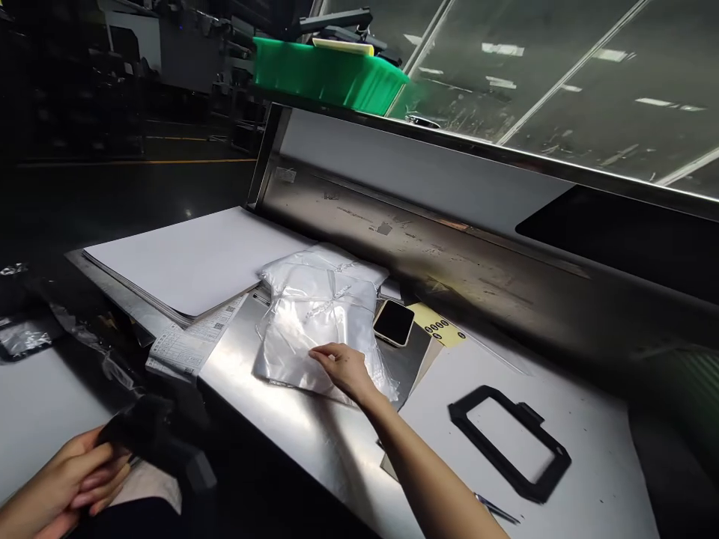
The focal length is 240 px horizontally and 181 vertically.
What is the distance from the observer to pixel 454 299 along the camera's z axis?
0.738 meters

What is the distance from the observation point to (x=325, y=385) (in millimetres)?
372

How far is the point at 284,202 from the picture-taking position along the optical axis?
70.6 cm

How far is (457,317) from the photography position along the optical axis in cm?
71.4

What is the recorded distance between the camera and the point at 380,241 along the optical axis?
2.323 feet

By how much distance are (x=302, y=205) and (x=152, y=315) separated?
0.560 metres

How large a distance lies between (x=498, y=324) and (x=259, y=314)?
59.7 centimetres

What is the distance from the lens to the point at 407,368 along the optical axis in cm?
51.2

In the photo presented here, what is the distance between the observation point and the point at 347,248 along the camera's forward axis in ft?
2.472

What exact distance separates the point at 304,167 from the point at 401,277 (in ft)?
1.624

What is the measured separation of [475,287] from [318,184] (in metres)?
0.529

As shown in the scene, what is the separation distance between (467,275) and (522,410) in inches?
13.66

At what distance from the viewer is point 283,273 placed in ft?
1.630

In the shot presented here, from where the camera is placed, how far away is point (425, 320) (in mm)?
659

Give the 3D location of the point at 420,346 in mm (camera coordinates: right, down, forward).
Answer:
(115, 213, 579)

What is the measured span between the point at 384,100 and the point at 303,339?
591mm

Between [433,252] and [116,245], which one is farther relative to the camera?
[433,252]

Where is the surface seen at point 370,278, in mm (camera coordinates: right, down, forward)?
(22, 30, 637)

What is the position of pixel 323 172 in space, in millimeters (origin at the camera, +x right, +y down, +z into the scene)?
(-95, -348, 641)

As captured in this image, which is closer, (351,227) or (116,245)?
(116,245)
